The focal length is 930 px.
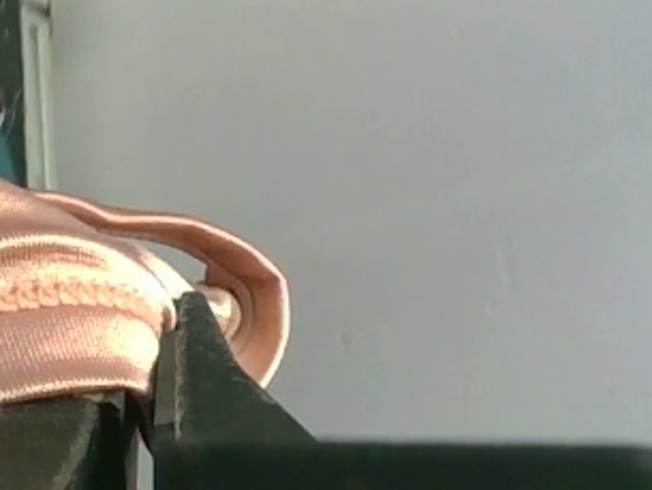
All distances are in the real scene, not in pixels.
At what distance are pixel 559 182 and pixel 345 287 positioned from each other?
114mm

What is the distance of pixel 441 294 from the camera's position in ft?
1.490

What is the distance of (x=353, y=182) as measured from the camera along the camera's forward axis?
0.482 metres

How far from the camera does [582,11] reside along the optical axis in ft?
1.472

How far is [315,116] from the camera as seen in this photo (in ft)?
1.633

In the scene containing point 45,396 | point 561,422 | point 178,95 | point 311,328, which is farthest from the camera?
point 178,95

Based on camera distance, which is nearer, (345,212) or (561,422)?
(561,422)

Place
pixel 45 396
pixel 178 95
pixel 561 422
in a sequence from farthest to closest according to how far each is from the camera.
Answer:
pixel 178 95 → pixel 561 422 → pixel 45 396

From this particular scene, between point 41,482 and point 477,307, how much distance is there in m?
0.387

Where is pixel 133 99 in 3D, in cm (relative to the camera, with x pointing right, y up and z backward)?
(-11.8, 8.8, -54.9)

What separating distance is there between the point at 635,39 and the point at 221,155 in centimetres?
21.8

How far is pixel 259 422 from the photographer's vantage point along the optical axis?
9.0 cm

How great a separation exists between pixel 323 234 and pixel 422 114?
78 mm

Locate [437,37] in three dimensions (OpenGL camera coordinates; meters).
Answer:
(0.054, 0.105, -0.476)

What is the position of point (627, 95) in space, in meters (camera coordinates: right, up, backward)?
(0.133, 0.068, -0.435)

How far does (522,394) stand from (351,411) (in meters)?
0.082

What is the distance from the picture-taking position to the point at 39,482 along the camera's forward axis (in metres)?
0.070

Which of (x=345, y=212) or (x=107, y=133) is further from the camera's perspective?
(x=107, y=133)

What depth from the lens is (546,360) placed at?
431mm

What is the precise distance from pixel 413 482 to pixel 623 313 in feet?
1.335

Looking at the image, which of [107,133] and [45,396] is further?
[107,133]

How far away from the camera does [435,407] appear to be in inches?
17.59

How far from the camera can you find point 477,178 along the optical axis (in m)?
0.456
